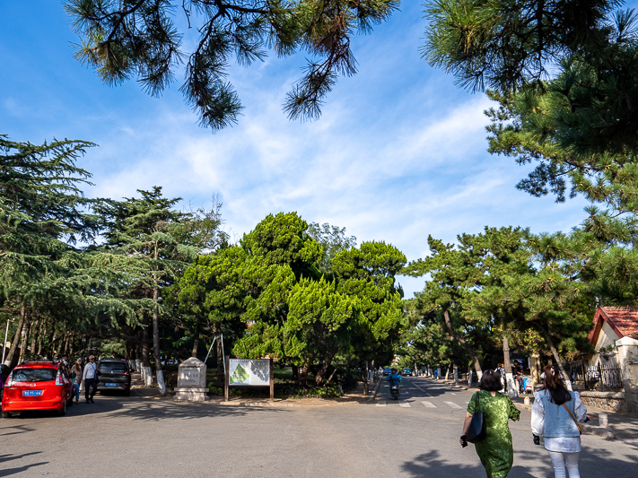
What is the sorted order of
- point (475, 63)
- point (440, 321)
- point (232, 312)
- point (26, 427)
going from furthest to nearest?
point (440, 321)
point (232, 312)
point (26, 427)
point (475, 63)

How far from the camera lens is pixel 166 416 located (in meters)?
14.2

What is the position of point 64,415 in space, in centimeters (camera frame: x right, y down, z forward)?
(-764, 531, 1392)

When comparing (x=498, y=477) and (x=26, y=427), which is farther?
(x=26, y=427)

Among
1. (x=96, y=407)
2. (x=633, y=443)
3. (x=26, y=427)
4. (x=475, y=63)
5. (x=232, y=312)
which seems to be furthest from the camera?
(x=232, y=312)

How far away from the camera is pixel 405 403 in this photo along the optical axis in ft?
77.3

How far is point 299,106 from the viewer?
234 inches

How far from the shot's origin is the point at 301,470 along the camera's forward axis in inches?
262

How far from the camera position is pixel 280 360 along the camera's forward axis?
21570 millimetres

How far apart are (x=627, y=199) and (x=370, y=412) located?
39.8 ft

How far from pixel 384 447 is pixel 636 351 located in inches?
456

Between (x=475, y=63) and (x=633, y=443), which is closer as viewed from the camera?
(x=475, y=63)

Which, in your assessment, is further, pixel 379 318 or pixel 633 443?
pixel 379 318

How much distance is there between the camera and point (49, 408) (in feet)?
43.6

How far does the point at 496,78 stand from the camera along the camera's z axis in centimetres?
552

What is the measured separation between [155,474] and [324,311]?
1433cm

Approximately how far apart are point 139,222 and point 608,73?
29469 millimetres

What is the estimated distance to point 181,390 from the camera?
21.3 meters

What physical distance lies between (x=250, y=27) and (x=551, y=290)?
12652mm

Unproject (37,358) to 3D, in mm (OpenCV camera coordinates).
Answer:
(-19258, 8176, 31807)

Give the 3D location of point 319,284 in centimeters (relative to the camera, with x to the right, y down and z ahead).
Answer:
(5, 220, 2188)

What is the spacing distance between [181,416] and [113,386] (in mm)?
10384

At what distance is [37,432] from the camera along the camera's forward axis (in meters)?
10.4
